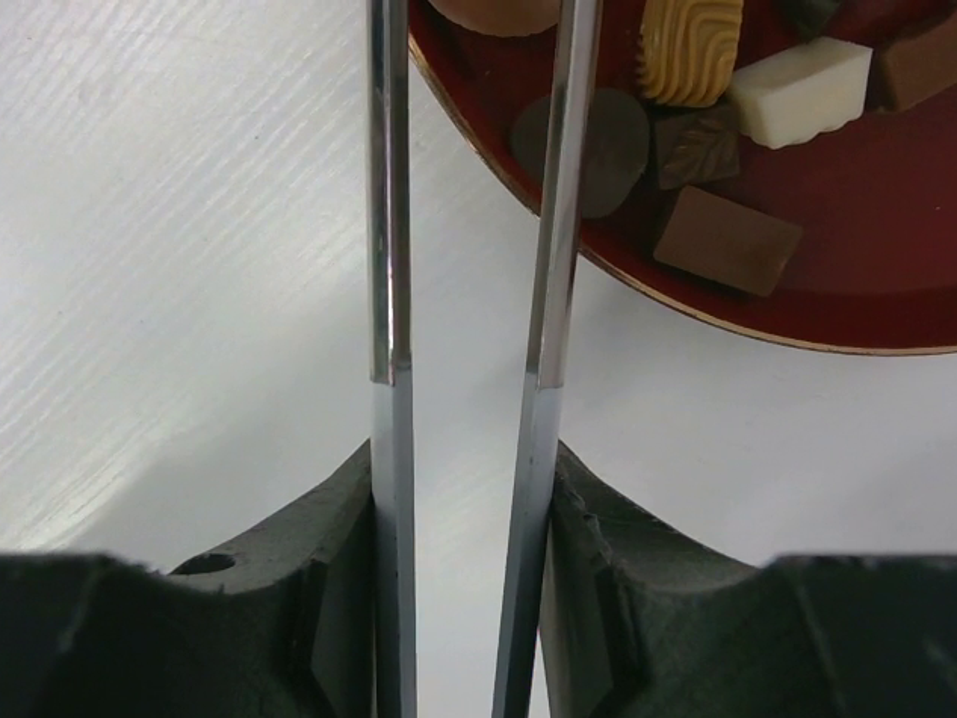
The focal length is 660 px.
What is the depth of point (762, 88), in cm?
15.5
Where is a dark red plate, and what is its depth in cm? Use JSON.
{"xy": [947, 197], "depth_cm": 18.5}
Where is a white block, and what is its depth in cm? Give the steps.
Position in the image: (795, 94)
Edges: (789, 48), (824, 132)
Apparent span = √((824 - 789)² + (132 - 48)²) = 91 px
Real span ≈ 2.2 cm
Depth = focal length · real span / apparent span = 660 · 2.2 / 91 = 16.0 cm
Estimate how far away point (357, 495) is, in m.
0.101
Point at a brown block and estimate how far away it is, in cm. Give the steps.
Position in the image: (724, 242)
Edges: (714, 280), (741, 206)
Apparent span = √((741 - 714)² + (280 - 206)²) = 79 px
Real span ≈ 2.0 cm
Depth = focal length · real span / apparent span = 660 · 2.0 / 79 = 16.7 cm
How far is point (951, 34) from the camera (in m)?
0.152
